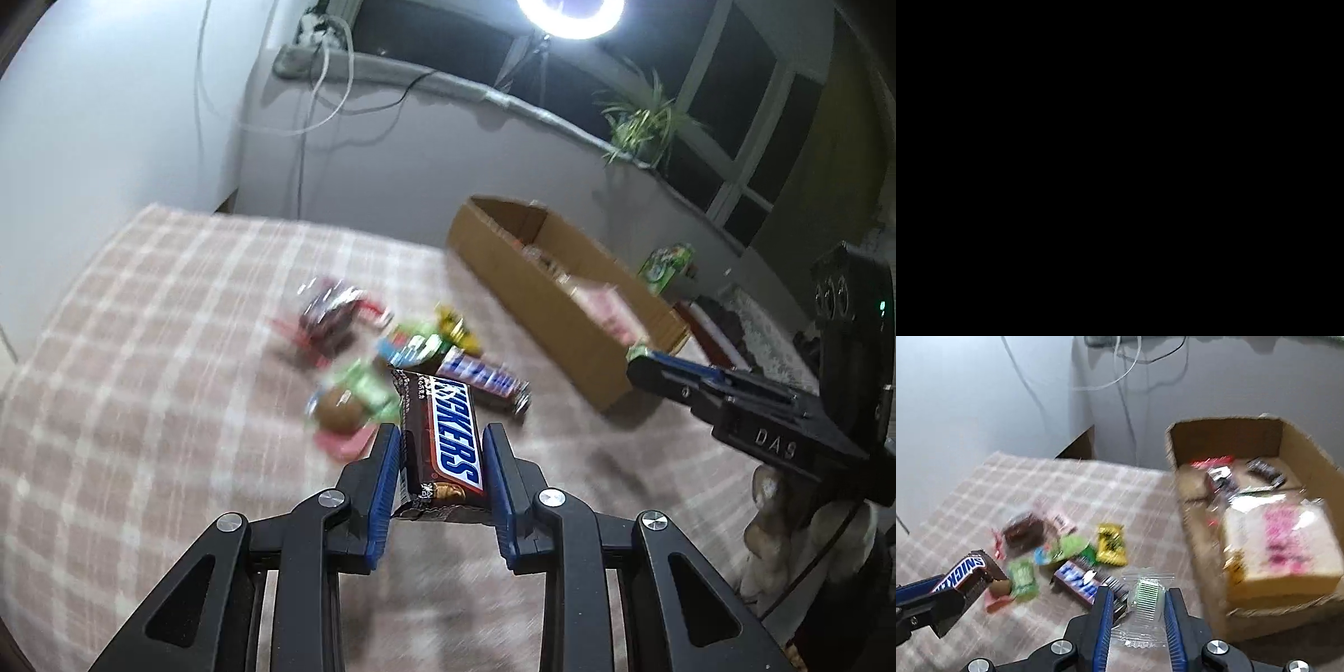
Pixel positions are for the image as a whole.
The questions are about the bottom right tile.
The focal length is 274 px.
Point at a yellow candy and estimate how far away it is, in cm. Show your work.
Position in the image: (1110, 546)
Endpoints: (1096, 543), (1124, 546)
Span in pixels = √((1124 - 1096)² + (546 - 543)²) = 28 px
Physical span ≈ 2.8 cm
Distance = focal length × physical span / span in pixels = 274 × 2.8 / 28 = 27.4 cm
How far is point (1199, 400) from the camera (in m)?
0.64
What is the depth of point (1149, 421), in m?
0.74
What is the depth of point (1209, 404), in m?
0.63
